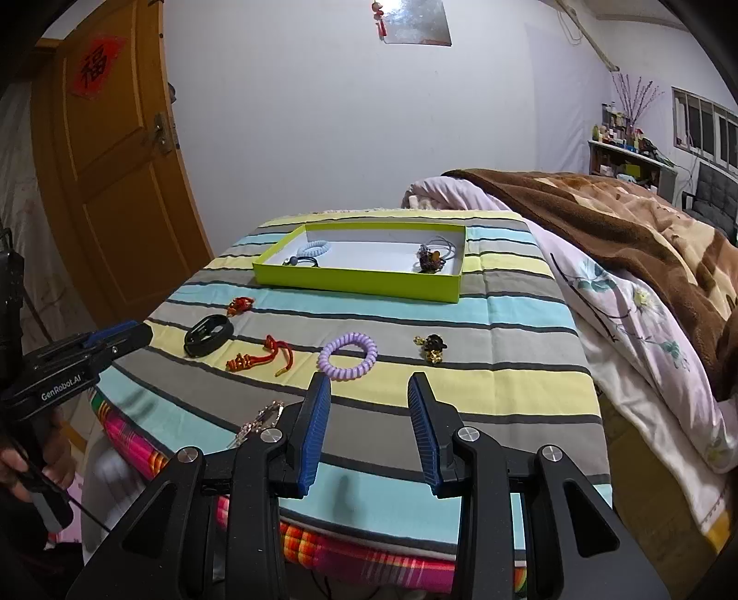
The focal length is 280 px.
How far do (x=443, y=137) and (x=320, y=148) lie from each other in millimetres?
668

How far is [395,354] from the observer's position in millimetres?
248

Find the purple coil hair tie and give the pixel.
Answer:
[348,357]

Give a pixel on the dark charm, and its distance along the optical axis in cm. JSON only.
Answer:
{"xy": [433, 348], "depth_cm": 23.8}

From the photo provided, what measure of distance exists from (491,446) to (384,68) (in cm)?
157.6

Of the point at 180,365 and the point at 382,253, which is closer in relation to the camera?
the point at 180,365

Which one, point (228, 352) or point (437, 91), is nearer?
point (228, 352)

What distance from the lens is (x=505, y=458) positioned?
0.065 metres

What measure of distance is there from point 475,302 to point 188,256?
1.201 meters

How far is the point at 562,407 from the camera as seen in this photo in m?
0.170

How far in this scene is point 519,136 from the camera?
4.438 ft

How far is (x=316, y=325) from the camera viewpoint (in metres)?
0.296

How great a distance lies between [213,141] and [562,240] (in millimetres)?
1488

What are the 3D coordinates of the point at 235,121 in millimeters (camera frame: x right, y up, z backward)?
(-638, 918, -1053)

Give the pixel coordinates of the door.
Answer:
[120, 184]

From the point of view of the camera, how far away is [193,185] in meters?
1.180

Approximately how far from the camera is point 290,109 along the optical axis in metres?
1.084

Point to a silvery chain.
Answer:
(262,423)

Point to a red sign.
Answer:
(94, 64)

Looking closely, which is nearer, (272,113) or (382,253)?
(382,253)

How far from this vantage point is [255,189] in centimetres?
128.0

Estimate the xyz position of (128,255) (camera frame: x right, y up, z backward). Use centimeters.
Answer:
(-114.8, 26.4, -99.0)
